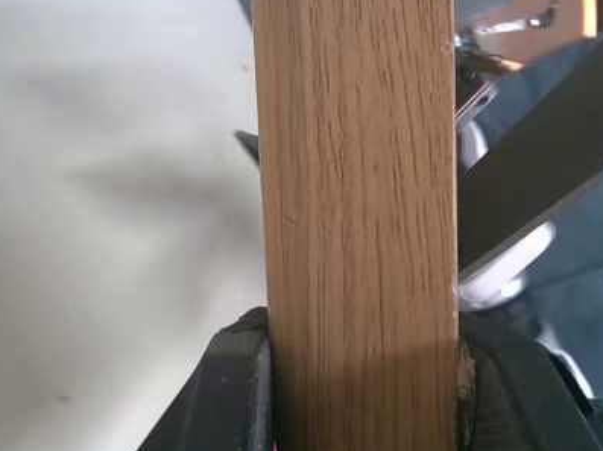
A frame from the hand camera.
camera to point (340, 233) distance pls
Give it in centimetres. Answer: 8 centimetres
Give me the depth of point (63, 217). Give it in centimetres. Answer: 24 centimetres
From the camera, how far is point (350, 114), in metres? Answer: 0.08 metres
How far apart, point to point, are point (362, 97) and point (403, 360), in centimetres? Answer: 4 centimetres
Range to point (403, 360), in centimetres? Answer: 8 centimetres
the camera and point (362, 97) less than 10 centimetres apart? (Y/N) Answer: Y
